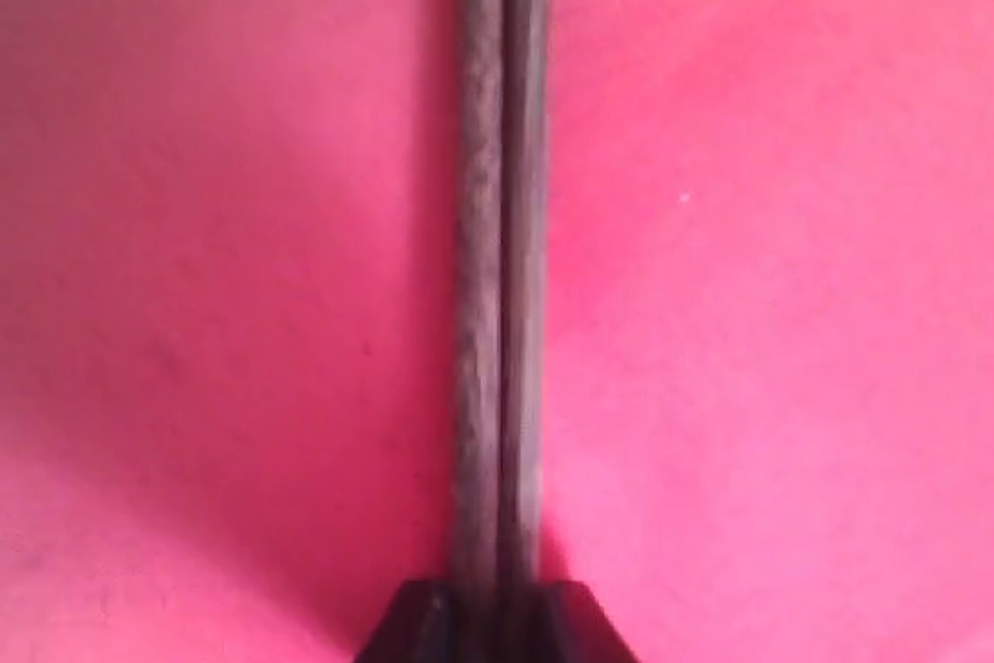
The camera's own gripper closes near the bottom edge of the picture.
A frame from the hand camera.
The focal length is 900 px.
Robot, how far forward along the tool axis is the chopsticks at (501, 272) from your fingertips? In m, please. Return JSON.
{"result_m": 0.011}

